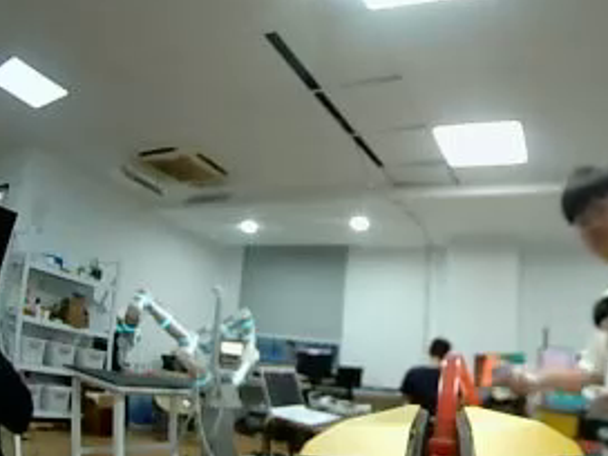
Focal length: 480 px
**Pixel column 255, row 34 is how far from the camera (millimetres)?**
That's 2398 mm.

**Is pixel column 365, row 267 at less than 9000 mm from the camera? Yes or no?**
Yes.

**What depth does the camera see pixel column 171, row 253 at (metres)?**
Around 5.797 m.

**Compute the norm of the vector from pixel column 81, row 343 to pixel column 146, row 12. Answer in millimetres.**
~3555 mm

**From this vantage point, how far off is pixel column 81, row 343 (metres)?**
Around 4.555 m.

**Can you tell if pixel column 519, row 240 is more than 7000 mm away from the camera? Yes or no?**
No.

